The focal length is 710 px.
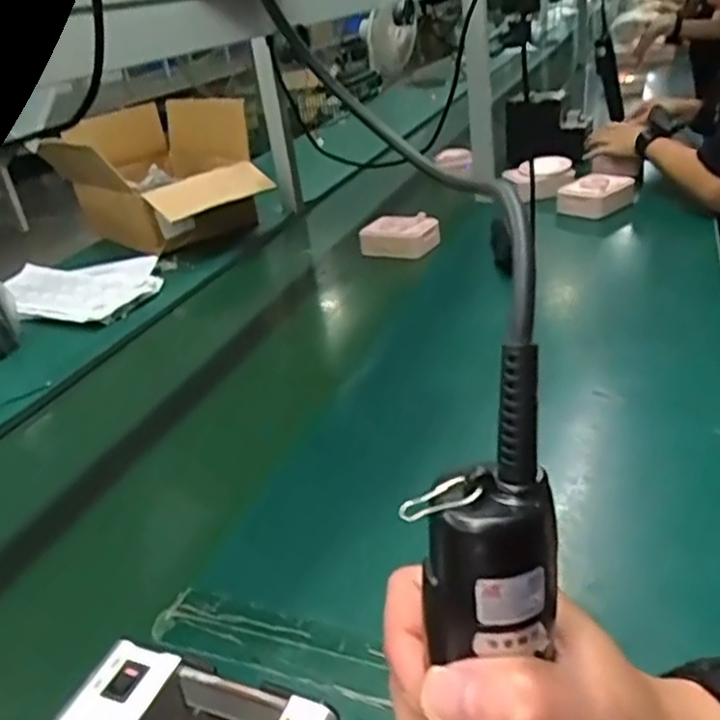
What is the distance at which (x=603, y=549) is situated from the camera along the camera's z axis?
0.59m

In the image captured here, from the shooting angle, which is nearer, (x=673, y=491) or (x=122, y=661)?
(x=122, y=661)

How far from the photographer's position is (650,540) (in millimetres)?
603

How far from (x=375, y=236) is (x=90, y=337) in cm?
50.3

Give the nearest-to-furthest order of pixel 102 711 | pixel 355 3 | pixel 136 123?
1. pixel 102 711
2. pixel 355 3
3. pixel 136 123

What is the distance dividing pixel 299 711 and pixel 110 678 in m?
0.10

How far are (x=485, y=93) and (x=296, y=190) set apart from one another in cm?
45.0

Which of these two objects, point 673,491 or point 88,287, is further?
point 88,287

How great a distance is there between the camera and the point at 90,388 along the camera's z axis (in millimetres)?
877

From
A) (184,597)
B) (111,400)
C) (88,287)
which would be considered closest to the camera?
(184,597)

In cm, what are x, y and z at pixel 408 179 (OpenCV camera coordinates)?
(10.8, -40.2, 157.2)

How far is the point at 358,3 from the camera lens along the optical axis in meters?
1.07

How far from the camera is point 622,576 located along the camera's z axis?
1.871 feet

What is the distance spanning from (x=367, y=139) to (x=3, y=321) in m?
1.78

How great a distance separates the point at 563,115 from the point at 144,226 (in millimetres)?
961

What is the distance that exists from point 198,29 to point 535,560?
1.682 ft

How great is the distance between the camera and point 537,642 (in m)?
0.21

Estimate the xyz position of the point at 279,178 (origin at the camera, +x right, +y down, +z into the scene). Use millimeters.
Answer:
(-174, -393, 1530)

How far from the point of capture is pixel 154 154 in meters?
1.81

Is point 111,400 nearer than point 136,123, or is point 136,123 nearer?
point 111,400

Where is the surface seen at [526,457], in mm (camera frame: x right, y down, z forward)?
(48, 28, 205)

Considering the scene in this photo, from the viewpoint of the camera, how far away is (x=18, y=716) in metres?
0.81

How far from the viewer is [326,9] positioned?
109.1 centimetres
